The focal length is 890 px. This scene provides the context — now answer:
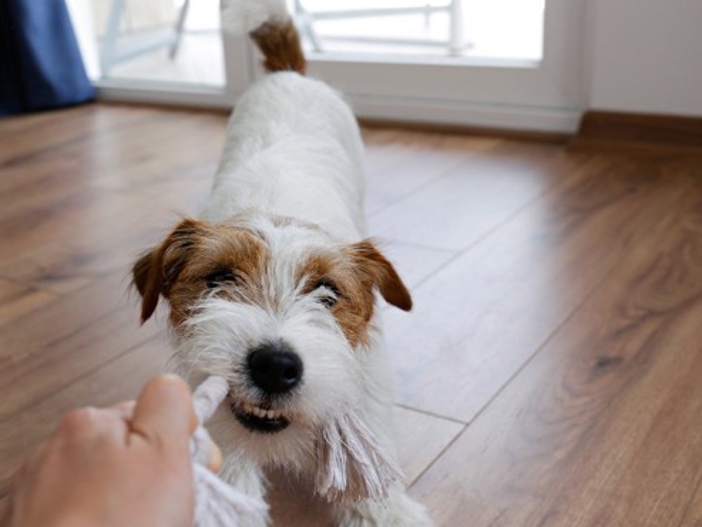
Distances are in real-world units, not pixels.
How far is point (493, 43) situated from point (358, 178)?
156cm

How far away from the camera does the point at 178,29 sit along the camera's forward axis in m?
4.58

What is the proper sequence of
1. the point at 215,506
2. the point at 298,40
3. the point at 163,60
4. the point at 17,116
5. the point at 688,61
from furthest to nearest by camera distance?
the point at 163,60
the point at 17,116
the point at 688,61
the point at 298,40
the point at 215,506

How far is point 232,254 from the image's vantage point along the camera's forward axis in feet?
3.45

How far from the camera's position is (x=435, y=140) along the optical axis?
3.04m

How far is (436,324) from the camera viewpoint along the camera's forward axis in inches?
69.0

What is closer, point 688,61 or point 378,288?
point 378,288

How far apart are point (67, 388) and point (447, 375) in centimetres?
67

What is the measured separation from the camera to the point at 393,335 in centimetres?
172

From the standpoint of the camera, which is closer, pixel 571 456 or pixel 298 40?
pixel 571 456

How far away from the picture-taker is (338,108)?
1899mm

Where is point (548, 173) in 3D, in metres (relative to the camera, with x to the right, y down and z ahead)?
(0.58, -0.26, 2.64)

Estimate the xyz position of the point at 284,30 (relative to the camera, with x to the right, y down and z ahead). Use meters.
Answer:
(-0.15, -0.54, 2.05)

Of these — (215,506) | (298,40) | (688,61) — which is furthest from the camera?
(688,61)

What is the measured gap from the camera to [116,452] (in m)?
0.47

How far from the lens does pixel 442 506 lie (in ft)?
4.02

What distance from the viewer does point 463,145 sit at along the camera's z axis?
2.96 metres

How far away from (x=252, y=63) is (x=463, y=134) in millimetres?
907

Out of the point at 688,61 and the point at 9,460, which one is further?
the point at 688,61

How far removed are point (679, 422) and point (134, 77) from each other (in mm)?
3315

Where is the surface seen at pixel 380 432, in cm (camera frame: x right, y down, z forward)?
(4, 22, 117)

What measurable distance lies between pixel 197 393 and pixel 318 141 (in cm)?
97

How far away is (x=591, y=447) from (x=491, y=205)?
3.74 feet
